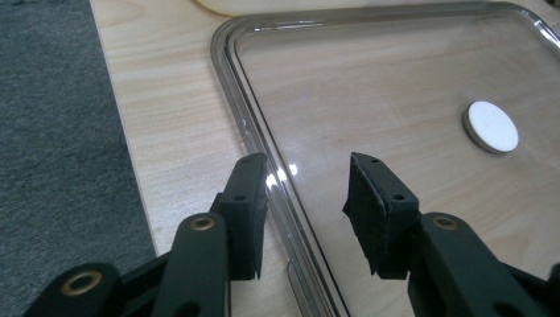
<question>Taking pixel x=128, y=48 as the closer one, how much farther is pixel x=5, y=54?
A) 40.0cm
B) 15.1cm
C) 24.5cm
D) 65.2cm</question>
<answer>D</answer>
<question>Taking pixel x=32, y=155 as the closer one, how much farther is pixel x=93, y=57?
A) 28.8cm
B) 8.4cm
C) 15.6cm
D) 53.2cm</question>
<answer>C</answer>
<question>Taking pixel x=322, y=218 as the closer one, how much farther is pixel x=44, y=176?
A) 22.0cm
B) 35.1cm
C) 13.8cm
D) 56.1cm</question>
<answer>D</answer>
